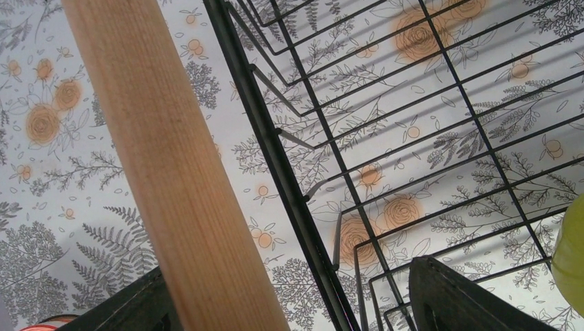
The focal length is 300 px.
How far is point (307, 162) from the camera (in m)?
0.250
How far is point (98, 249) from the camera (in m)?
0.284
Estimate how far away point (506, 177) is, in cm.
22.4
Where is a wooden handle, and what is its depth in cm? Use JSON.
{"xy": [213, 272], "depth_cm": 6.1}
